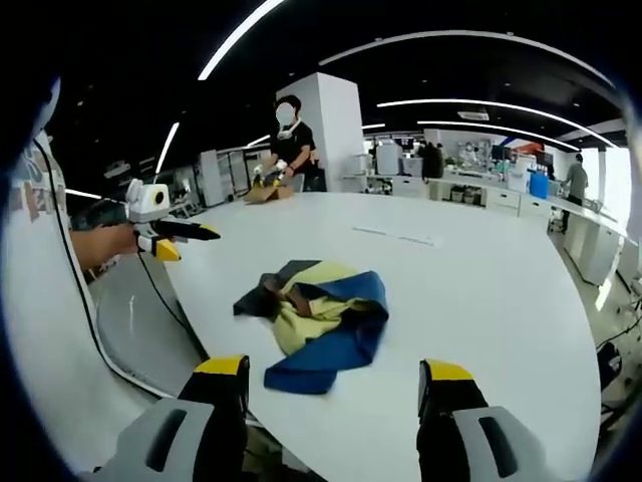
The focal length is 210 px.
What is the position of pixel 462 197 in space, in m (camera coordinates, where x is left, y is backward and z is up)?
(-2.972, -3.910, 1.391)

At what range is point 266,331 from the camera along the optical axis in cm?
32.0

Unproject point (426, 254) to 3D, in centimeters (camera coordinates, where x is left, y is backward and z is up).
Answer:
(-24.6, -49.8, 1.3)

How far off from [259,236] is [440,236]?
630mm

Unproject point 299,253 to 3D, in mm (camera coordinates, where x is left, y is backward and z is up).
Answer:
(82, -580, 17)

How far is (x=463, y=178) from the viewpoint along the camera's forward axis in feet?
7.75

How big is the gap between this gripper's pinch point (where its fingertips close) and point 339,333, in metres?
0.16

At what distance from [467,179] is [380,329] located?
9.783 feet

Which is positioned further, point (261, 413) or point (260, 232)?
point (260, 232)

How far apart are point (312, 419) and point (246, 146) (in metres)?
6.86

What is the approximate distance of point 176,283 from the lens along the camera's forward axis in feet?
1.63

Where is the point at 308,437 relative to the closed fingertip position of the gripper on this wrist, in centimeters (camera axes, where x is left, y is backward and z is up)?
(3.3, -3.6, -12.9)

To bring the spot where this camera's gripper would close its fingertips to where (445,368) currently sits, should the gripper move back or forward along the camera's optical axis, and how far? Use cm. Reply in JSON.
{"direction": "back", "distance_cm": 4.2}

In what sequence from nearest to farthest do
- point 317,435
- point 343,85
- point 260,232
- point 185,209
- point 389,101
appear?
point 317,435 < point 260,232 < point 343,85 < point 389,101 < point 185,209

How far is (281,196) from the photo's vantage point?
4.936 feet

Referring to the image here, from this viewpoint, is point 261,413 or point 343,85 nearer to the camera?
point 261,413

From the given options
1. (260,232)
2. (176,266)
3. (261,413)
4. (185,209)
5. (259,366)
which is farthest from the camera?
(185,209)

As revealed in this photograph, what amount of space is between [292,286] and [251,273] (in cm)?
21.4

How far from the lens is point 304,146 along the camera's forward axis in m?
1.65

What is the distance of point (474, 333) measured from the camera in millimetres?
252

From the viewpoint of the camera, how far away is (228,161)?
17.487 ft

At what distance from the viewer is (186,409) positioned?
0.164ft

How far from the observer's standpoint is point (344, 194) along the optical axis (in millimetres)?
1378

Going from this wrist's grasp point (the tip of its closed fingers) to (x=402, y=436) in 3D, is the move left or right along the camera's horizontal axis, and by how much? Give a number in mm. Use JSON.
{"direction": "right", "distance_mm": 64}

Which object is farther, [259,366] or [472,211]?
[472,211]

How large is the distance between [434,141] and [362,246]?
6507mm
